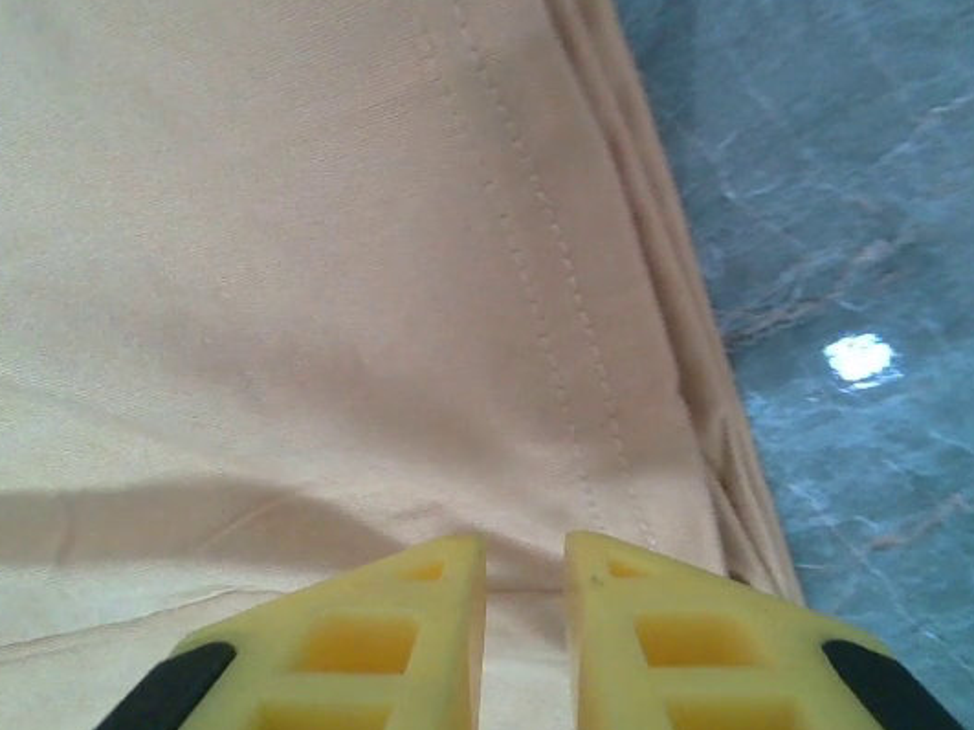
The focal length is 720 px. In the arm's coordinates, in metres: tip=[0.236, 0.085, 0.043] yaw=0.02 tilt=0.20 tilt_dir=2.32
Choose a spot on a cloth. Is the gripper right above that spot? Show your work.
Cloth: at (314, 272)
Where the gripper would land: (546, 460)
Error right in the image ≈ -0.037 m
Error up in the image ≈ 0.031 m
Image right, in the arm's axes = (cos(yaw), sin(yaw)) = (cos(0.02), sin(0.02)) = (1.000, 0.020)
Image up, in the arm's axes = (-sin(yaw), cos(yaw)) = (-0.020, 1.000)
Move = error right * image right + error up * image up = -0.037 * (1.000, 0.020) + 0.031 * (-0.020, 1.000) = (-0.038, 0.030) m
New position = tip + move = (0.236, 0.085) + (-0.038, 0.030) = (0.198, 0.115) m
Length of the move = sqrt((-0.038)^2 + 0.030^2) = 0.048 m
Lined up (within 0.02 m)? 0.048 >= 0.02, so no
